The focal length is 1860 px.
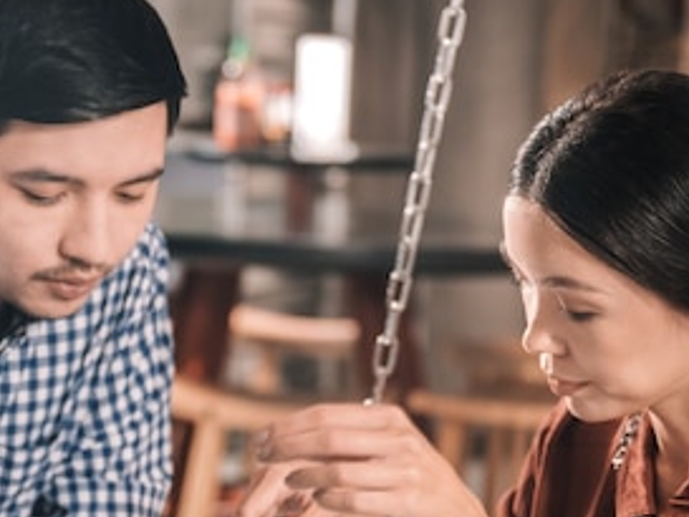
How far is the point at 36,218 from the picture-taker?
6.11ft

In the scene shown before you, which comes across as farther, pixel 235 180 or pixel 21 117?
pixel 235 180

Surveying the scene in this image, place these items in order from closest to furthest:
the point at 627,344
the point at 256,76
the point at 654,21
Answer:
the point at 627,344 → the point at 256,76 → the point at 654,21

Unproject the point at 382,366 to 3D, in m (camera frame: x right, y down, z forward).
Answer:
(0.05, 0.14, 2.35)

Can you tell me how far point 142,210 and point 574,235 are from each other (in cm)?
46

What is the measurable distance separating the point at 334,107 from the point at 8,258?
6082 millimetres

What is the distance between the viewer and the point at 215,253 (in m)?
4.70

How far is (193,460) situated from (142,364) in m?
2.56

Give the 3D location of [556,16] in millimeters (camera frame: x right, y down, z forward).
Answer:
(1470, -1684, 13248)

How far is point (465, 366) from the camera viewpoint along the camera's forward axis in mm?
5045

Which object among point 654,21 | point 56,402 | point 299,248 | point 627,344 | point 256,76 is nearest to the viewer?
point 627,344

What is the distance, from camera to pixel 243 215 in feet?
18.3

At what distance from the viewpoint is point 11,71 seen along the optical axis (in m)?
1.86

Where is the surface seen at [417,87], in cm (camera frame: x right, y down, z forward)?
(33, -78, 863)

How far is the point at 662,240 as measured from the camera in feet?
5.54

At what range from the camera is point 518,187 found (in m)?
1.80

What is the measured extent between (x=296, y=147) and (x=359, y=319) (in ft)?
8.24

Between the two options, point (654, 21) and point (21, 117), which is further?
point (654, 21)

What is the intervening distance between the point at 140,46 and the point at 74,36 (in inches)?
2.8

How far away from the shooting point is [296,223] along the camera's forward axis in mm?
5376

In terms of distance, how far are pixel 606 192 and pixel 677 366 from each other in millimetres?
177

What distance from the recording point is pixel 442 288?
27.4 feet

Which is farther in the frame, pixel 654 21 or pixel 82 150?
pixel 654 21
